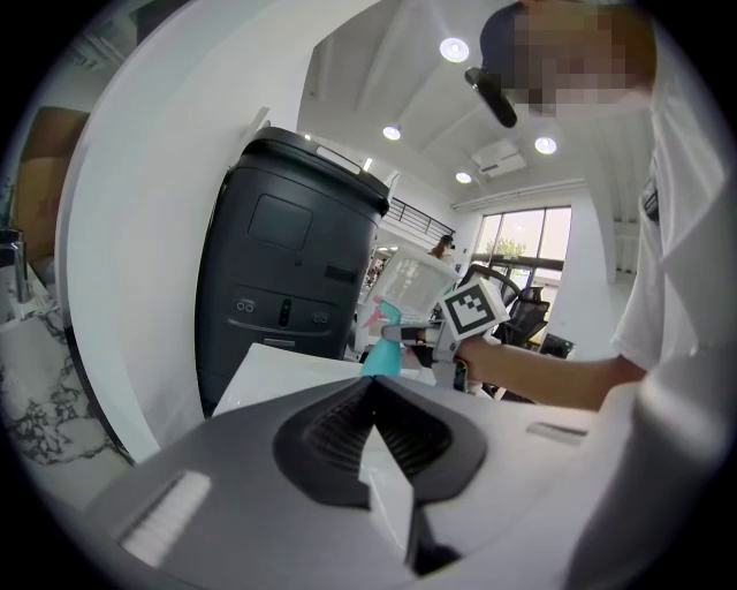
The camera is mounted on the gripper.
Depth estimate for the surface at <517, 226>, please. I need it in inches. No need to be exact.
179 inches.
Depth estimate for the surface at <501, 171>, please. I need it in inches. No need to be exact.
156 inches.
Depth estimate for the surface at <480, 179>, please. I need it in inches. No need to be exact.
189 inches.
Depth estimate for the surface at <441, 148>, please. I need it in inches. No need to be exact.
170 inches.
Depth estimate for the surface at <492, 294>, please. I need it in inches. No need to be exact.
8 inches.
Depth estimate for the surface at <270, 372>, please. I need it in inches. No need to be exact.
12 inches.
